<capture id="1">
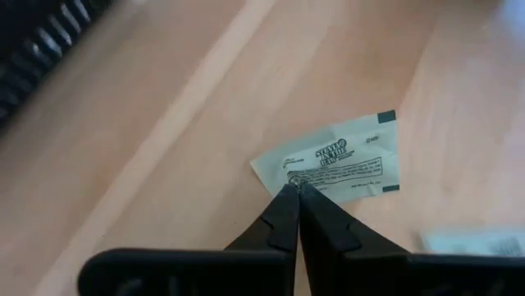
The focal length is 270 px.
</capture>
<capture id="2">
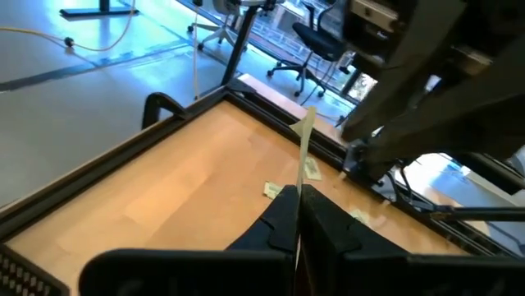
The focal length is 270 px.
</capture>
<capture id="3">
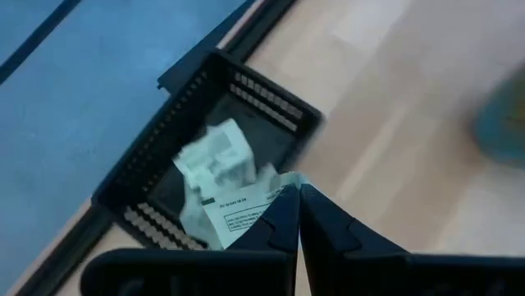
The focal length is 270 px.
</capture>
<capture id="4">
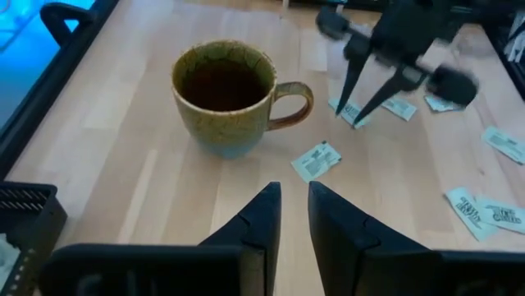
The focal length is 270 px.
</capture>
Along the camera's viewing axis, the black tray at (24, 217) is 277 millimeters out.
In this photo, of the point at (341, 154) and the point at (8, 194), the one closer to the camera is the point at (8, 194).
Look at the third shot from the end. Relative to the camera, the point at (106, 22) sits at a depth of 2365 millimeters.
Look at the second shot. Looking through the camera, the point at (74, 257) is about 273 millimeters away.
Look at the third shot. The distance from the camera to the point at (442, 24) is 275 millimeters.
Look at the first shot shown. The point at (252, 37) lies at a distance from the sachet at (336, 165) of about 76 millimeters.
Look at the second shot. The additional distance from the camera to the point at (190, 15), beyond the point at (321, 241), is 3203 millimeters.
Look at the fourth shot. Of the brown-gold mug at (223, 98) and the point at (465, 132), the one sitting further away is the point at (465, 132).
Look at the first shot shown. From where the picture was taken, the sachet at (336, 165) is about 114 millimeters away.
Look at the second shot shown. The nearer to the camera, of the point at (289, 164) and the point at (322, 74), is the point at (289, 164).
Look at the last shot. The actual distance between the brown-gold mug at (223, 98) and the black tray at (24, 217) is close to 249 millimeters.
